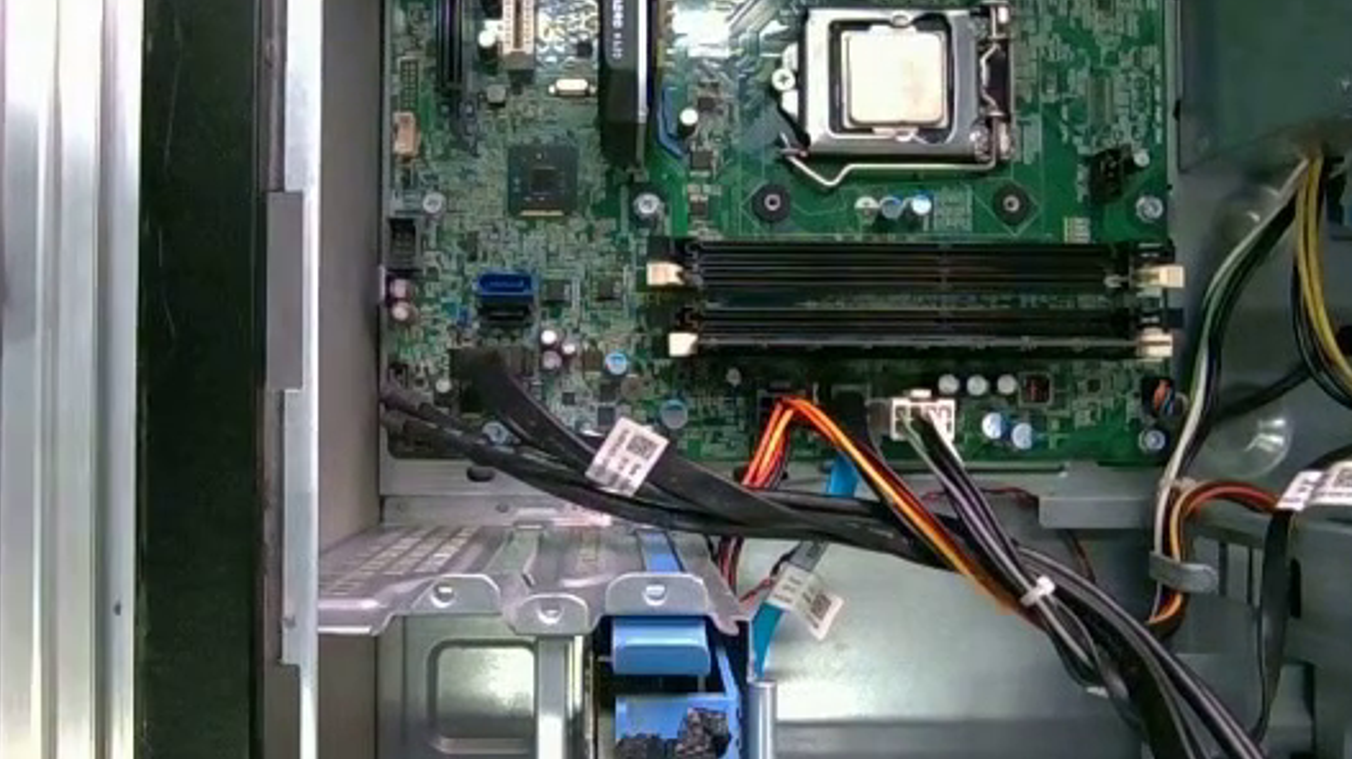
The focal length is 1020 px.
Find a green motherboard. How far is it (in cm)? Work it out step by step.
Location: (811, 91)
Edge pixels: (391, 108), (1168, 108)
Span in the image = 1168 - 391 = 777 px
Actual span: about 24.4 cm
Distance from the camera = focal length * actual span / span in the image = 1020 * 24.4 / 777 = 32.0 cm
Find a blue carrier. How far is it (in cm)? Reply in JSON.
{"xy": [670, 711], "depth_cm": 17.3}
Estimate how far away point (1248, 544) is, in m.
0.274
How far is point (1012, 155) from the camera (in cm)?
31.3
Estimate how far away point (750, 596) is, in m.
0.276
